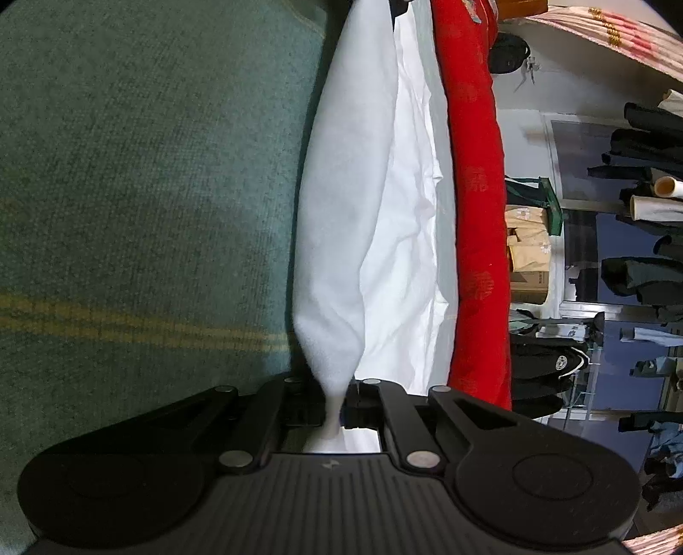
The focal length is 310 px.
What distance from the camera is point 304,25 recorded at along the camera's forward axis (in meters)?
0.112

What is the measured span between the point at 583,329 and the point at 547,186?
911 millimetres

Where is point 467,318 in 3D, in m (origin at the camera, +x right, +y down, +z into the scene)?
(0.270, 0.050, 0.580)

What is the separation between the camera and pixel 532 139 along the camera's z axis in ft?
6.700

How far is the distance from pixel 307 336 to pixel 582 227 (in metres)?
2.742

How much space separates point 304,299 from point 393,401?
0.044 meters

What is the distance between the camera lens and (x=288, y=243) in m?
0.113

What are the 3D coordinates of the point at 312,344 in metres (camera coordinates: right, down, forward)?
(-0.006, 0.017, 0.102)

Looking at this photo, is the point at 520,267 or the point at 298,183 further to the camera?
the point at 520,267

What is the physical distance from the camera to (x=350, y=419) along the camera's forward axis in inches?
3.62

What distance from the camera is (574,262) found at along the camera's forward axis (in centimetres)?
193.4

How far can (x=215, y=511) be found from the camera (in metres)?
0.041

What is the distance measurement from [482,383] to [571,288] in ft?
6.938

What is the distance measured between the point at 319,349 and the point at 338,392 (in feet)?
0.051

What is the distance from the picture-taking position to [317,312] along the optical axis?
103mm

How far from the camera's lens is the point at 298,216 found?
112 mm

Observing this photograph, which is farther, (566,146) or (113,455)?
(566,146)

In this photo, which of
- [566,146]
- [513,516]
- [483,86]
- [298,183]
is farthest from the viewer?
[566,146]

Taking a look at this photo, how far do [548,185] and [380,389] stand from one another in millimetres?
2155

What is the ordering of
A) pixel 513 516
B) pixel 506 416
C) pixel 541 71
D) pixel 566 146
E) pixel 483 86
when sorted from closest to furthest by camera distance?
1. pixel 513 516
2. pixel 506 416
3. pixel 483 86
4. pixel 541 71
5. pixel 566 146

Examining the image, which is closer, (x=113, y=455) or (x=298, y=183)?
(x=113, y=455)

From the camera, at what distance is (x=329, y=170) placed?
11.2 centimetres

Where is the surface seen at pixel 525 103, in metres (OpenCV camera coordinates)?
(1.664, -1.613, 1.951)
